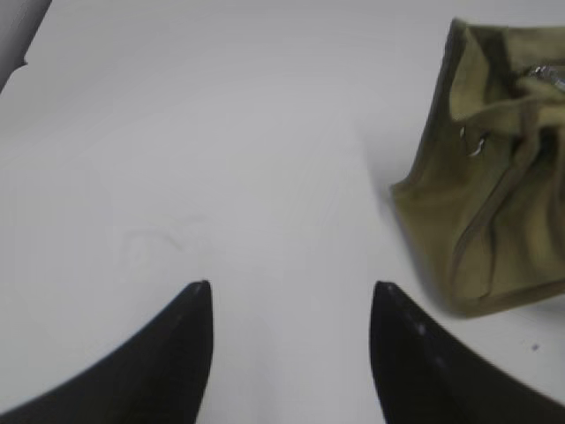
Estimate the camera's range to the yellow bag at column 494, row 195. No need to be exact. about 30 centimetres
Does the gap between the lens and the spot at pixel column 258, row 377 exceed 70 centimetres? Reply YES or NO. NO
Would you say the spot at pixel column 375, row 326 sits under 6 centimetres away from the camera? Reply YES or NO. NO
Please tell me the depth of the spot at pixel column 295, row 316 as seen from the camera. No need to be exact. about 40 centimetres
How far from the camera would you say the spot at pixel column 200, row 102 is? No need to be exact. about 62 centimetres
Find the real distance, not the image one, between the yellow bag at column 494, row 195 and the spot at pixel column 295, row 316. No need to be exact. about 20 centimetres
